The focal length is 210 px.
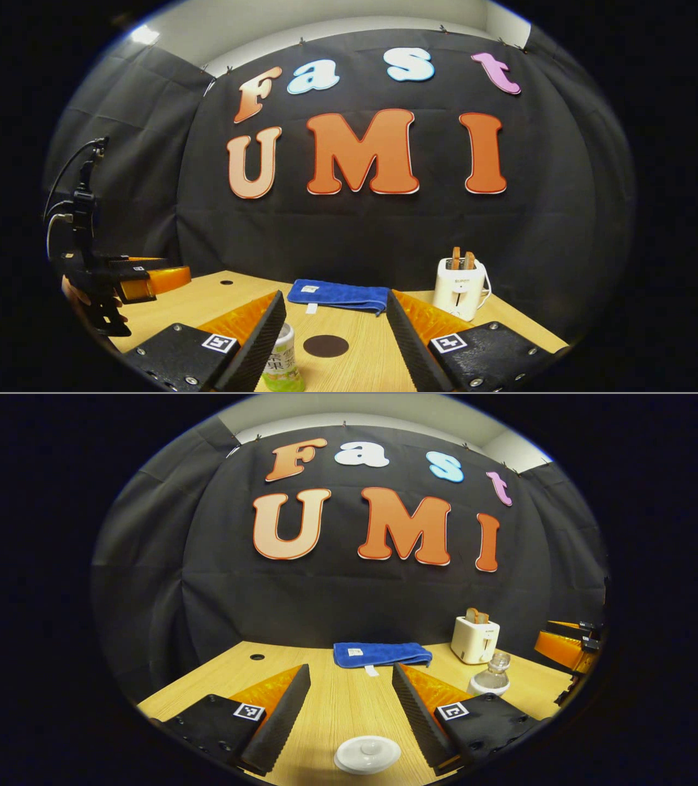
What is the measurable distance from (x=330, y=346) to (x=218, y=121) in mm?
1086

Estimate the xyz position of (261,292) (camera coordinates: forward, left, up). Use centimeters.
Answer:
(53.2, 27.6, -34.7)

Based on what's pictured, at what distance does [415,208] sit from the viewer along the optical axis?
546mm

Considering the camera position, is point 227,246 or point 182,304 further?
point 227,246

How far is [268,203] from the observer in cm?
66.7

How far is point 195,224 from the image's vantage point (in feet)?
2.246

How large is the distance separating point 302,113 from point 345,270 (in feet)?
2.048

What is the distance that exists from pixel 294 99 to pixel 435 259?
79.7 centimetres

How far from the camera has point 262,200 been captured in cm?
67.5

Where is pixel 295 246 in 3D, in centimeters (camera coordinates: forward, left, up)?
(63.7, 17.8, -19.1)

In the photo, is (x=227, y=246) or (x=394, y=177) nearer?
(x=394, y=177)

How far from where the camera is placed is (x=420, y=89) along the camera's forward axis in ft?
1.802

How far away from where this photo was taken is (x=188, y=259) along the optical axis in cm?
67.2

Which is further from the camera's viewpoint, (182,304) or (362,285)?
(362,285)

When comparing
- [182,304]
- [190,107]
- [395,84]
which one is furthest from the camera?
[190,107]

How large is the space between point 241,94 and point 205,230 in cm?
74.6

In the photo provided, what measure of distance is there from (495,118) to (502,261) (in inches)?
19.59

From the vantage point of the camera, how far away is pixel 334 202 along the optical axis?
1.992ft

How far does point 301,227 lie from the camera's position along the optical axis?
632 mm

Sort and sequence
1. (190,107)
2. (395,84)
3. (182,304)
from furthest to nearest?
(190,107) > (395,84) > (182,304)

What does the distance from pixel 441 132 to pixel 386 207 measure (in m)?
0.304

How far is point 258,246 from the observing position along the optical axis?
2.224 ft

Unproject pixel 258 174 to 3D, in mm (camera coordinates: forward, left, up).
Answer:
(685, 328, 90)
